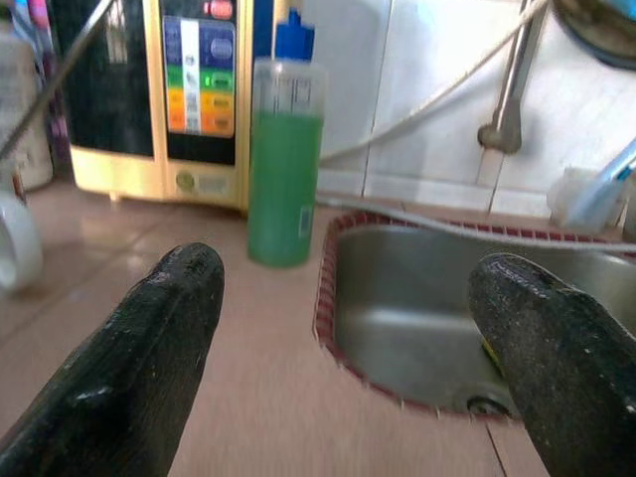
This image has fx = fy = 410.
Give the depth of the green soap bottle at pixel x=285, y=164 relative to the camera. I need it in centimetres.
32.2cm.
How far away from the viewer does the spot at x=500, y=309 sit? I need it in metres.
0.092m.
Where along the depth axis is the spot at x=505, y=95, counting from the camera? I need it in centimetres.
50.6cm.
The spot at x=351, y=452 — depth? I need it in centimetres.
19.2cm.
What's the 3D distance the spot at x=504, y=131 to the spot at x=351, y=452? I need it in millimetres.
430mm.
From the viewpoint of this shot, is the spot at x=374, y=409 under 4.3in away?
No.
